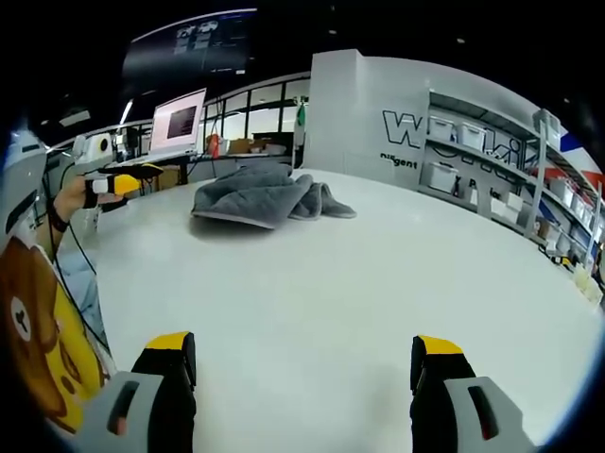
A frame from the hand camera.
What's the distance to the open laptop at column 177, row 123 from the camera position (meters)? 0.567 meters
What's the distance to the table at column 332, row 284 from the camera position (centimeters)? 20.9 centimeters
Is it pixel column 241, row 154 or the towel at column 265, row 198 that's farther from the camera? pixel column 241, row 154
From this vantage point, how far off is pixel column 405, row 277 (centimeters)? 22.6 centimeters
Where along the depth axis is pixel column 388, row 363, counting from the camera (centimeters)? 12.1 centimeters
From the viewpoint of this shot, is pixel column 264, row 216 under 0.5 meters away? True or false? true
